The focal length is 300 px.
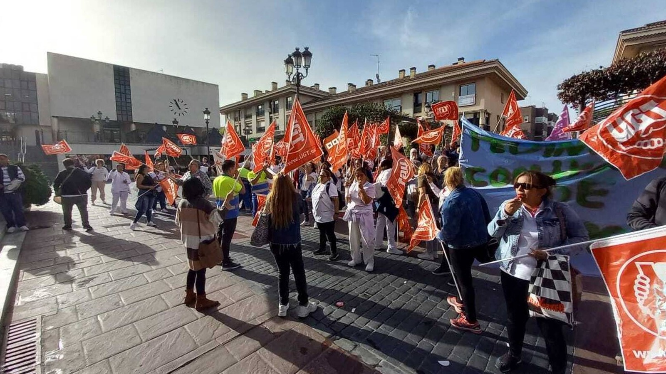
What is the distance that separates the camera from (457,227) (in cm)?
321

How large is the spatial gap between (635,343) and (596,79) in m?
11.2

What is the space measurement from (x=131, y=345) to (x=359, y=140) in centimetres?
890

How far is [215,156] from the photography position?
25.3ft

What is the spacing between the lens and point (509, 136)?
837 cm

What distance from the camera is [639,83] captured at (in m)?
9.01

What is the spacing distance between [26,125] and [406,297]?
59.9 metres

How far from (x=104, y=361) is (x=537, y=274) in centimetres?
407

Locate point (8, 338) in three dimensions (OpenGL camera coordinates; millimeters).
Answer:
(-3633, -1695, -3334)

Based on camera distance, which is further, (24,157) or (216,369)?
(24,157)

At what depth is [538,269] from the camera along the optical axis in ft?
7.87

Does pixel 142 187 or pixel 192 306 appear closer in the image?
pixel 192 306

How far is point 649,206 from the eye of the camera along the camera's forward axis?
2709 mm

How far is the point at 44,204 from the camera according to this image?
10.1 meters

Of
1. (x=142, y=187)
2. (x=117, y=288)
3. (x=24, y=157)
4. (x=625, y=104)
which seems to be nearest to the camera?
(x=625, y=104)

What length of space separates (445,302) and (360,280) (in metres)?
1.29

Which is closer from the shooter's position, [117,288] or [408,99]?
[117,288]

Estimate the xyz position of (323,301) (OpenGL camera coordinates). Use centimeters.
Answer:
(-13, -157, -408)

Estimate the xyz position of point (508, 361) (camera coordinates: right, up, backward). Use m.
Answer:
(1.62, -1.62, -2.75)

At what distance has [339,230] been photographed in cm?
769

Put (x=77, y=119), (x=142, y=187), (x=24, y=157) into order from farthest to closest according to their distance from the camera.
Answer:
(x=77, y=119)
(x=24, y=157)
(x=142, y=187)

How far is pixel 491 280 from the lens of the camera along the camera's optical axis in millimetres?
4641

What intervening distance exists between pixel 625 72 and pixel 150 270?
13.5 meters
